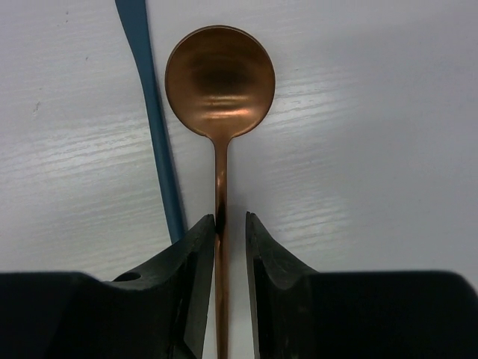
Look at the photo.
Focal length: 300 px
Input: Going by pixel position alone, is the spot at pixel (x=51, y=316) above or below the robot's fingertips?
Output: below
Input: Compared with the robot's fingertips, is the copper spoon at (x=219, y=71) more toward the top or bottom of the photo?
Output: top
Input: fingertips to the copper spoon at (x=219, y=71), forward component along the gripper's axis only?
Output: approx. 1.6 in
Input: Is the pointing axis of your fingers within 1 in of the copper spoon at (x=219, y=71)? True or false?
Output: false
